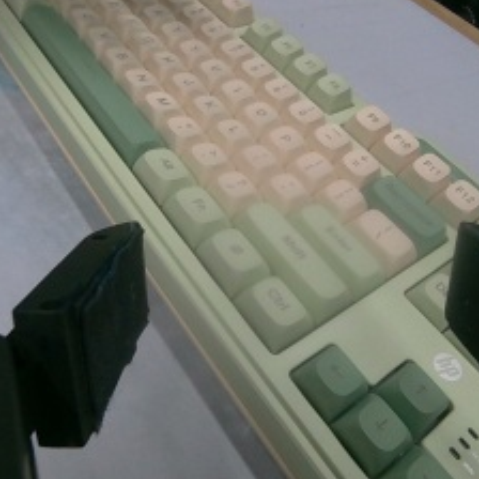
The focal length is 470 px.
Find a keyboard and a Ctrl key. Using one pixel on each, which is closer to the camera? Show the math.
Keyboard: at (300, 204), depth: about 18.5 cm
Ctrl key: at (274, 313), depth: about 14.9 cm
Depths: 14.9 < 18.5
Answer: Ctrl key
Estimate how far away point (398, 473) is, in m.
0.127
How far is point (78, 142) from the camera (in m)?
0.191
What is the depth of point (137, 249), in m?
0.096
